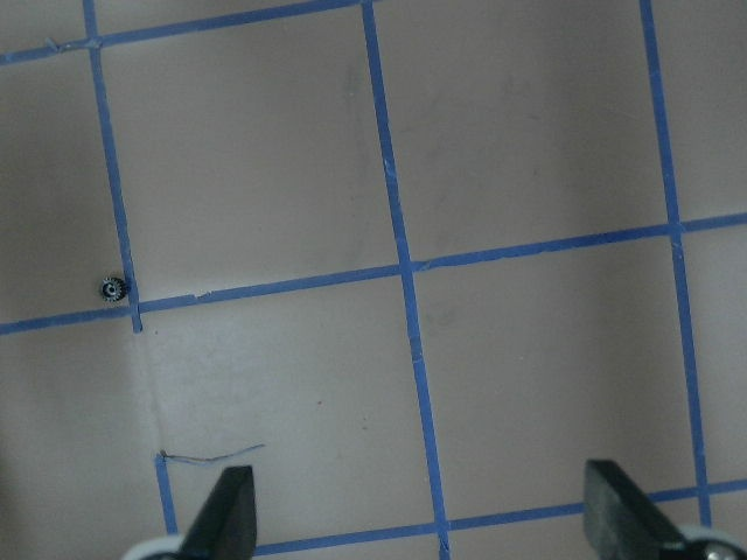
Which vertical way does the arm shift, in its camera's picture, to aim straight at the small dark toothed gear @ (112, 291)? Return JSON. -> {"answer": "up"}
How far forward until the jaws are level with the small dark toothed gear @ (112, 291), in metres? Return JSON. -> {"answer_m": 0.328}
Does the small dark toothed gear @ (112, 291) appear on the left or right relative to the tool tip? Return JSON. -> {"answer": "left"}
